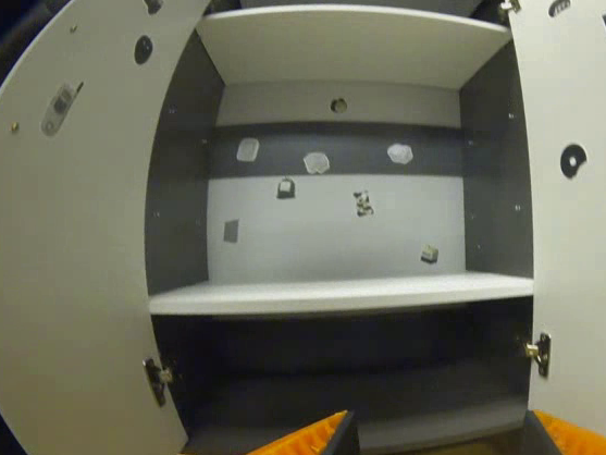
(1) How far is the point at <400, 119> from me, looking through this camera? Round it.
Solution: 66 centimeters
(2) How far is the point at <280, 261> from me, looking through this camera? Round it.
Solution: 65 centimeters
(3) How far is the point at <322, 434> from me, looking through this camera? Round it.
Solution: 12 centimeters
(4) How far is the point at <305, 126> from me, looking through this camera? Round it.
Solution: 66 centimeters
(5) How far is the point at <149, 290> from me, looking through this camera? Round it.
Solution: 40 centimeters
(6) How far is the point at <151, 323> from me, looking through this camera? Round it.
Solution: 35 centimeters
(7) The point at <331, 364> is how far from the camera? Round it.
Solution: 59 centimeters
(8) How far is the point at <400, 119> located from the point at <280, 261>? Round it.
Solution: 39 centimeters
